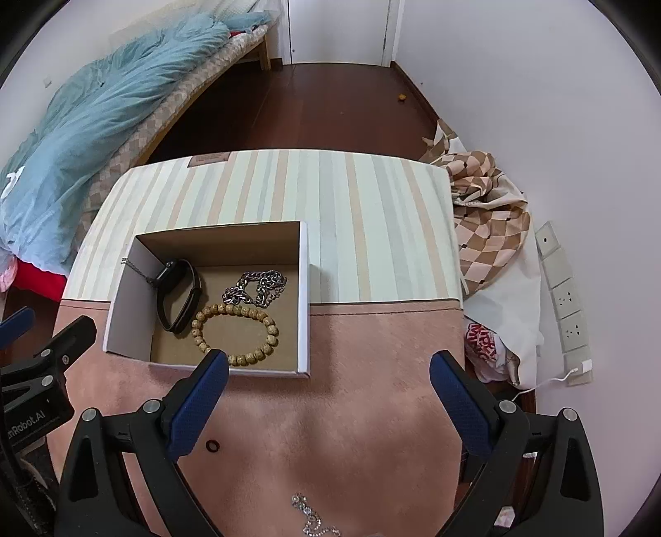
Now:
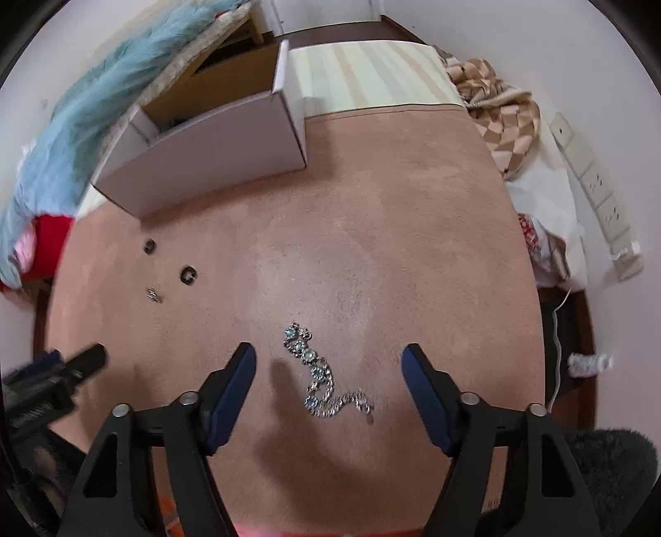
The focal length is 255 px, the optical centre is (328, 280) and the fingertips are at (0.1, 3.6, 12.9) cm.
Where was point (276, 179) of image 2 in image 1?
[284, 384]
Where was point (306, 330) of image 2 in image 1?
[306, 498]
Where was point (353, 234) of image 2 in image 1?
[341, 444]
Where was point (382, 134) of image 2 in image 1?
[378, 347]
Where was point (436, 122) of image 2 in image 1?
[428, 330]
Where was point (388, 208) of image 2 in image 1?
[369, 428]
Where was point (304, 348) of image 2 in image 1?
[304, 507]
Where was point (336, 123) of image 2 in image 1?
[339, 321]
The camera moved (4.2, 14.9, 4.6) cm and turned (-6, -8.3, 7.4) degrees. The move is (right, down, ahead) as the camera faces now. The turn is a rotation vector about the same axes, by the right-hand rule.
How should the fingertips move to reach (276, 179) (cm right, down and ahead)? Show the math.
Match in image 1: (284, 384)
Lens distortion: too large to triangulate
Depth: about 18.0 cm
Right of the camera: about -3.9 cm
Down from the camera: about -7.7 cm
From the fingertips = (right, down, depth) - fingertips = (-3.9, -7.7, 18.0) - (0.1, 3.6, 12.9) = (-4.0, -11.3, 5.1) cm
Between the fingers? no
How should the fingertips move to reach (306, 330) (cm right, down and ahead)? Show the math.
Match in image 1: (306, 498)
Lens distortion: too large to triangulate
Depth: about 14.0 cm
Right of the camera = (x - centre x) * depth / focal length = (306 - 328) * 14.0 / 255 = -1.2 cm
Down from the camera = (y - centre y) * depth / focal length = (330 - 280) * 14.0 / 255 = 2.7 cm
From the fingertips = (right, down, depth) - fingertips = (-1.2, 2.7, 14.0) - (0.1, 3.6, 12.9) = (-1.3, -0.9, 1.1) cm
Between the fingers? maybe
